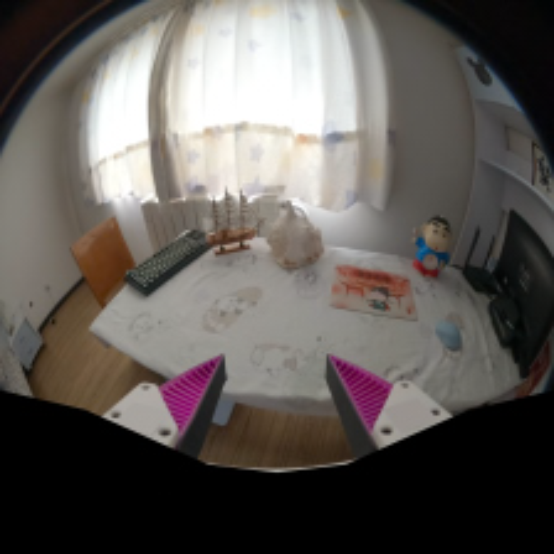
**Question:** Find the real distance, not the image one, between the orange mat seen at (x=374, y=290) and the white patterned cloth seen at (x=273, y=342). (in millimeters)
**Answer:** about 345mm

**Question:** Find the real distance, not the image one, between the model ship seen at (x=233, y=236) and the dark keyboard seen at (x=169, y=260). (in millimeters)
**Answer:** about 232mm

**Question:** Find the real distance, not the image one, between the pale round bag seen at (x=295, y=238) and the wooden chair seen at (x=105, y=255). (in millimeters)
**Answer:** about 973mm

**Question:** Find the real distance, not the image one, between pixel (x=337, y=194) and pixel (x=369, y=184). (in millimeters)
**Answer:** about 178mm

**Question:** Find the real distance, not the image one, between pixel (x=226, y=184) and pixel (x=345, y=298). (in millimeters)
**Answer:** about 716mm

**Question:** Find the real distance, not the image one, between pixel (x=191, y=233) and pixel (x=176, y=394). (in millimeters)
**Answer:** about 791mm

